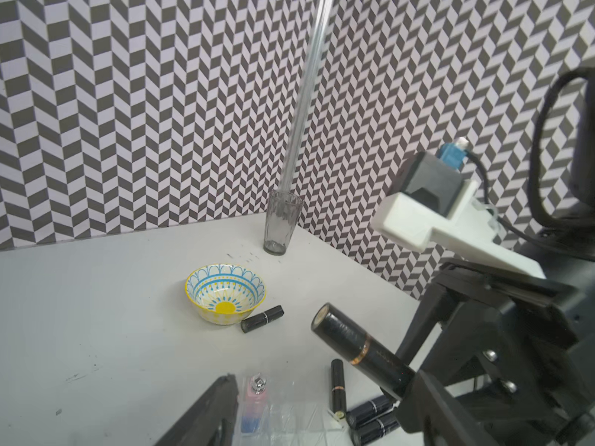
The camera is separated from the blue-pink lipstick at (256, 401) by 31 centimeters.
The range from the camera to the organizer at (296, 421) is 30 centimeters.
The distance of the blue-pink lipstick at (256, 401) from the held lipstick at (358, 348) is about 25 centimeters.
Along the camera's viewing axis, the surface at (335, 400) is 32 centimeters out.
